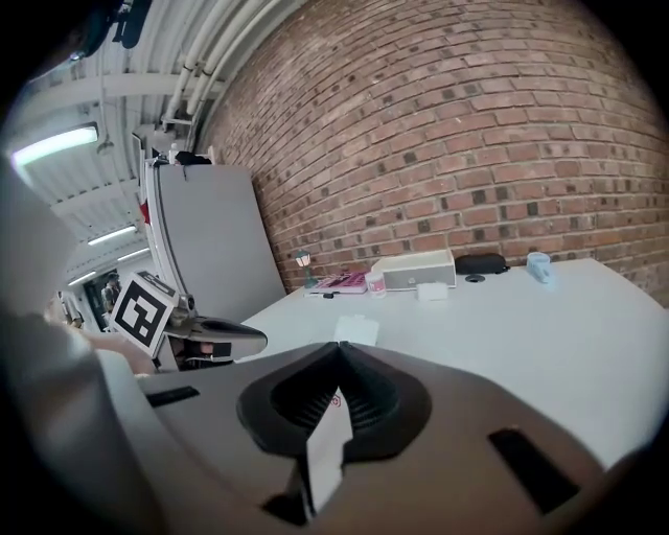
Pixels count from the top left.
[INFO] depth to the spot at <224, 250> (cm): 66.5
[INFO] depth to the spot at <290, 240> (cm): 86.4
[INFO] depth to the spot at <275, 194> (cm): 81.2
